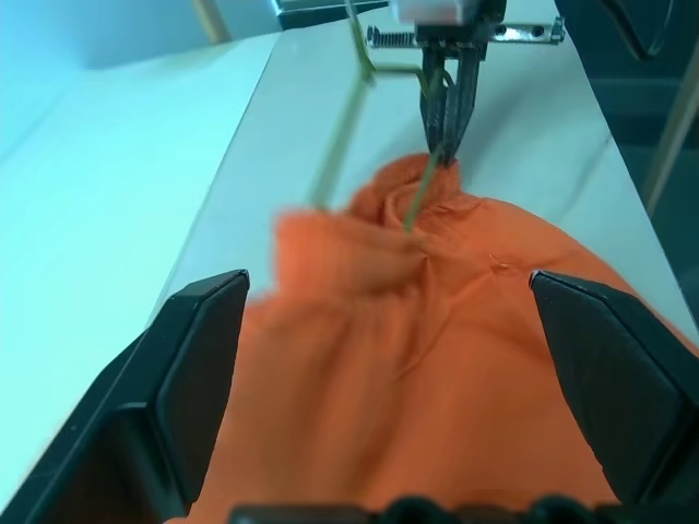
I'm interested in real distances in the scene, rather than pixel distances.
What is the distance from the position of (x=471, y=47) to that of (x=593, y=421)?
0.262 m

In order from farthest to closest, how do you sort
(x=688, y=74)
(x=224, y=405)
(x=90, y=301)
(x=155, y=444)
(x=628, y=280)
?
(x=688, y=74) → (x=90, y=301) → (x=628, y=280) → (x=224, y=405) → (x=155, y=444)

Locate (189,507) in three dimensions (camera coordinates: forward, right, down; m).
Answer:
(0.070, -0.026, 0.040)

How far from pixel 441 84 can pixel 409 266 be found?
0.130m

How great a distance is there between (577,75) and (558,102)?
43 millimetres

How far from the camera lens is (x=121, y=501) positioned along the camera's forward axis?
6.0cm

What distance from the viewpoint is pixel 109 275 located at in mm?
400

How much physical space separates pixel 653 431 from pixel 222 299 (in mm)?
76

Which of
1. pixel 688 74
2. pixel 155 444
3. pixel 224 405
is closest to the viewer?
pixel 155 444

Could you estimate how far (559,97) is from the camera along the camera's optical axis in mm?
384

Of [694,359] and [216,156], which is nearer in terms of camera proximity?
[694,359]

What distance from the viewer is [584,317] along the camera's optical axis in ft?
0.272

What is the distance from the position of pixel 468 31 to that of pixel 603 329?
0.249 metres

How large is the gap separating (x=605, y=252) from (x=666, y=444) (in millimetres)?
250

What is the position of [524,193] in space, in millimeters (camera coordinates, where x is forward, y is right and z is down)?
(329, 136, -54)

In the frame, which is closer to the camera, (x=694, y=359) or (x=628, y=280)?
(x=694, y=359)

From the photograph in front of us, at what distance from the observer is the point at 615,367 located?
73 millimetres

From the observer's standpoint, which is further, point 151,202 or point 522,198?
point 151,202

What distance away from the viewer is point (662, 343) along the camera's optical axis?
0.221 ft

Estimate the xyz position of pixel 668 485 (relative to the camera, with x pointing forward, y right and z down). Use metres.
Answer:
(0.063, 0.048, 0.033)

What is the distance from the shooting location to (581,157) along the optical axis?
33.4 centimetres

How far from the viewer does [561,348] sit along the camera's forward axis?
92 millimetres

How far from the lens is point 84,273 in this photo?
1.358ft
